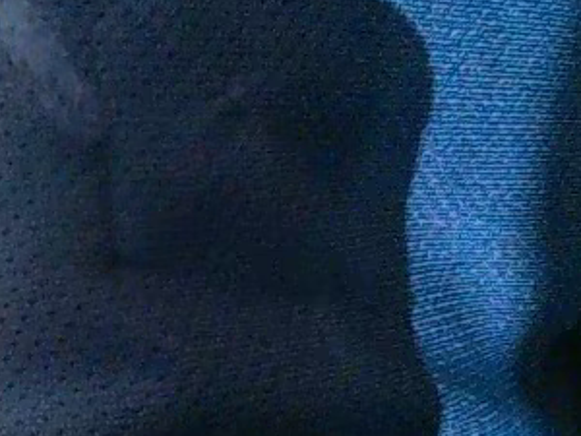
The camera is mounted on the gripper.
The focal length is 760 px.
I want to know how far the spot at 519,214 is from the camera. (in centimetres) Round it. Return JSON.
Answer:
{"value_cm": 10}
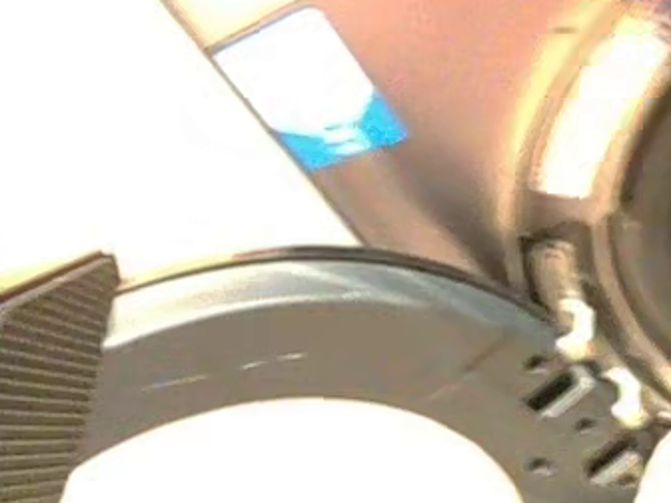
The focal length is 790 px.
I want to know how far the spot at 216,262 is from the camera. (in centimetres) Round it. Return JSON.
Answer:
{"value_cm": 36}
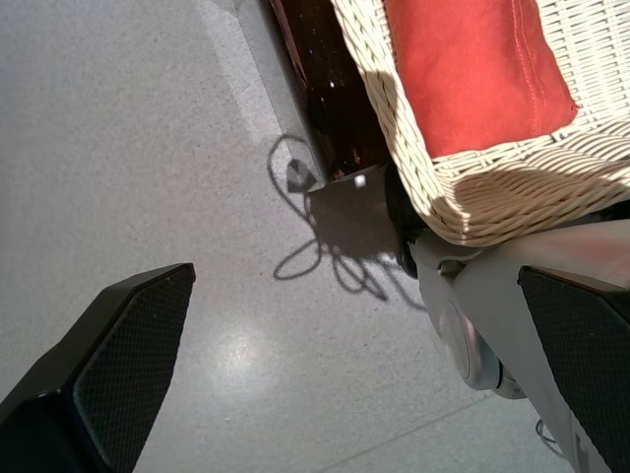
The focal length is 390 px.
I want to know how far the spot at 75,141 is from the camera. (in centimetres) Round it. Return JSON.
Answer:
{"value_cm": 64}
